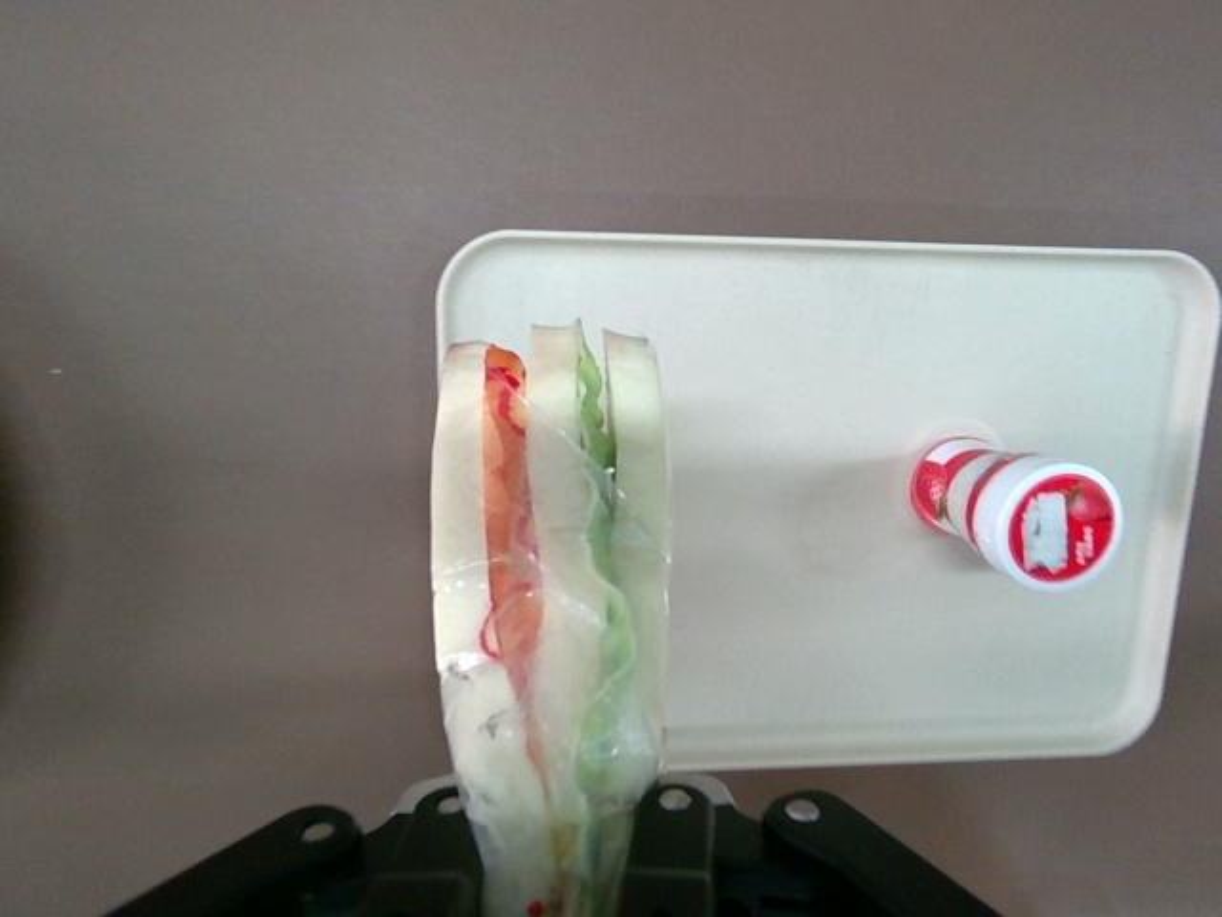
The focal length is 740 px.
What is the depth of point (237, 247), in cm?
32.9
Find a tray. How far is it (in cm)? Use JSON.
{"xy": [804, 736], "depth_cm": 39.5}
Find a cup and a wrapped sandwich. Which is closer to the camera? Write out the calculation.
Cup: at (1018, 516), depth ~ 30.5 cm
Wrapped sandwich: at (550, 629), depth ~ 11.4 cm
Comparison: 11.4 < 30.5
Closer to the camera: wrapped sandwich
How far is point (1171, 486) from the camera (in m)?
0.387
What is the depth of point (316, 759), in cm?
37.6
